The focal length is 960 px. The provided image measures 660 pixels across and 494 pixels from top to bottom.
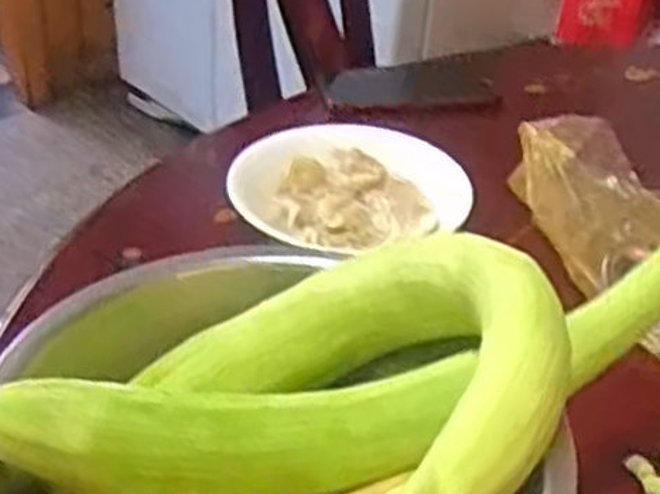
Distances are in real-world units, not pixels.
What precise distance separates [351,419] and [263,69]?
62.3 centimetres

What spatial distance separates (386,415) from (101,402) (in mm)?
137

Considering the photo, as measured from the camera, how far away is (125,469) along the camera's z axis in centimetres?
44.2

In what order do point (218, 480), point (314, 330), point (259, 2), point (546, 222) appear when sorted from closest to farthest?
1. point (218, 480)
2. point (314, 330)
3. point (546, 222)
4. point (259, 2)

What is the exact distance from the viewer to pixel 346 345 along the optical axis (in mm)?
532

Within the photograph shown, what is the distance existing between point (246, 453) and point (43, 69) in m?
2.362

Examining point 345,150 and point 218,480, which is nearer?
point 218,480

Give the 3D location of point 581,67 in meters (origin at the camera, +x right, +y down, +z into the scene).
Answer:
(0.265, -0.188, 1.033)

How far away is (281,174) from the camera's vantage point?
0.721m

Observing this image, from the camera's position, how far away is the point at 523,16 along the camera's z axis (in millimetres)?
1877

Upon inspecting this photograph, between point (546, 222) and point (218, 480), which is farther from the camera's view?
point (546, 222)

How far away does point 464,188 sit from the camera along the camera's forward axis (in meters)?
0.703

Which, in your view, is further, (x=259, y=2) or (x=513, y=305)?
(x=259, y=2)

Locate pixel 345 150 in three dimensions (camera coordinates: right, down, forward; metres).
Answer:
(0.012, -0.073, 0.742)

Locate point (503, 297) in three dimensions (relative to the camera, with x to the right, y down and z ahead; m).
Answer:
(0.076, 0.022, 0.419)

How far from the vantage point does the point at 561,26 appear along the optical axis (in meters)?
1.796

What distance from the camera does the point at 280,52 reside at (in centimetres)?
106.8

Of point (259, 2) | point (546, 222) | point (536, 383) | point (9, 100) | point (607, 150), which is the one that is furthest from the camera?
point (9, 100)

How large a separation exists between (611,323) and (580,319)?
0.71 inches

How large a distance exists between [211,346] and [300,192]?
218 mm

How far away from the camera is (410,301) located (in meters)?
0.500

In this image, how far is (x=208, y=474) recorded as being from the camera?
456 millimetres

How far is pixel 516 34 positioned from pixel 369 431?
153.8cm
